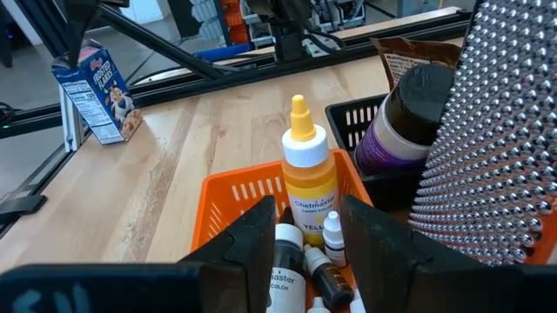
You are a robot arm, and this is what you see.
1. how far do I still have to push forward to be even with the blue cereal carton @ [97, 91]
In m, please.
0.280
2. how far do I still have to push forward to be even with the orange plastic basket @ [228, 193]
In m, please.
0.106
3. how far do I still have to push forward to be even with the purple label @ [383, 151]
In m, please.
0.085
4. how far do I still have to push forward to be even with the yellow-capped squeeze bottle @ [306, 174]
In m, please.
0.060
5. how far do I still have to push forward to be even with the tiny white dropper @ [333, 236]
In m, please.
0.057
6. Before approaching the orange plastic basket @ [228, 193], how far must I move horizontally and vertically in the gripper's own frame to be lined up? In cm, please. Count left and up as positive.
5.2, -5.0
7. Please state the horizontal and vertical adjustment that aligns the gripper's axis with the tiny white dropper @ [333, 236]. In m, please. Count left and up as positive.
-0.024, -0.055
